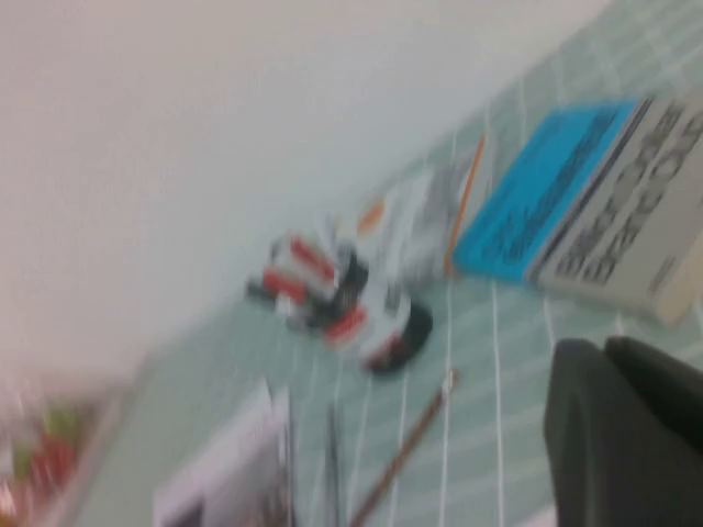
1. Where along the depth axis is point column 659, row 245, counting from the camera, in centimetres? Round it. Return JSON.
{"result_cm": 40}
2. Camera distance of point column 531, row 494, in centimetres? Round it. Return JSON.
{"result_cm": 39}
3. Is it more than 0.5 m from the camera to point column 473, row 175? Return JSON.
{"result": true}
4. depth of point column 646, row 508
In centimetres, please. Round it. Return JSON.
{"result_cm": 7}
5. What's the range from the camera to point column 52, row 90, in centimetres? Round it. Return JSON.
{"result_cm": 84}
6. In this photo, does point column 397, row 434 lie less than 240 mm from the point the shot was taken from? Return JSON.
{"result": false}
